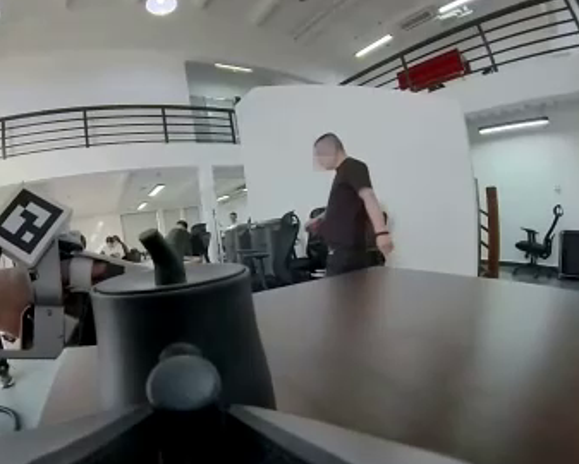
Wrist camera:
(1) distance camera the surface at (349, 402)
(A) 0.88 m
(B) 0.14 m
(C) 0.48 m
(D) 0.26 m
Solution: D
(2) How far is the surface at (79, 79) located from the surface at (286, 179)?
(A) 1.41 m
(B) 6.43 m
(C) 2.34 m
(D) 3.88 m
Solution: D
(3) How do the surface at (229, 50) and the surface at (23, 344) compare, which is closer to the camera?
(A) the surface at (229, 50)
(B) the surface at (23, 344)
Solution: B
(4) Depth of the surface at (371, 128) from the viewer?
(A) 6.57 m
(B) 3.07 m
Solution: B
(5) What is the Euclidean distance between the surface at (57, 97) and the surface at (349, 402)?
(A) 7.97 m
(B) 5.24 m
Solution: B
